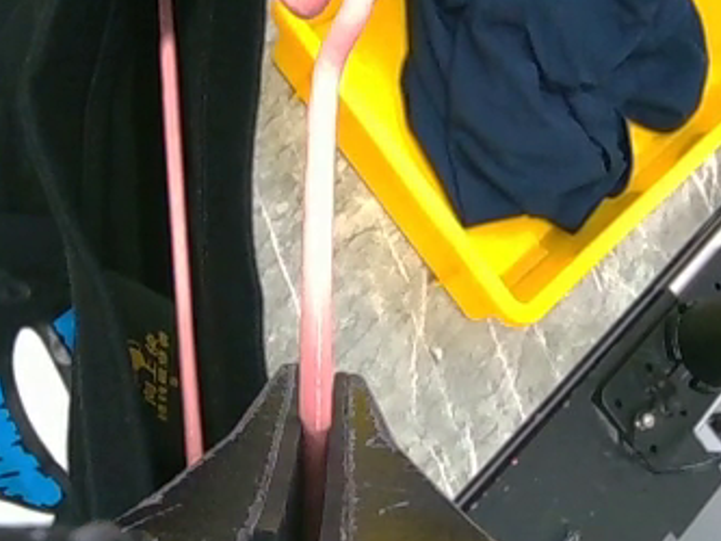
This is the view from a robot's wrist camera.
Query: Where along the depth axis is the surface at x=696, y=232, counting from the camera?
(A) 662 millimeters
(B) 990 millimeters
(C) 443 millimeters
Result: A
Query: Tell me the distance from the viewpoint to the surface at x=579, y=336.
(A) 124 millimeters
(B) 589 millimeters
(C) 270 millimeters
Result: B
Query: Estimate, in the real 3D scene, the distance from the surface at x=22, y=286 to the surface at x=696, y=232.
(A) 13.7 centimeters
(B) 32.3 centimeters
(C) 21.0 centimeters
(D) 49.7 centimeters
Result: D
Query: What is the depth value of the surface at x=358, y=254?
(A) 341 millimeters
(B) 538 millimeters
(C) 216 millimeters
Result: B
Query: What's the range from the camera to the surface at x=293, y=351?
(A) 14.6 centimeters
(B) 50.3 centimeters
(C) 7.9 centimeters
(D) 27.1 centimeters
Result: B
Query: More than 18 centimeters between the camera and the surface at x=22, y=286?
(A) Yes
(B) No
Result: A
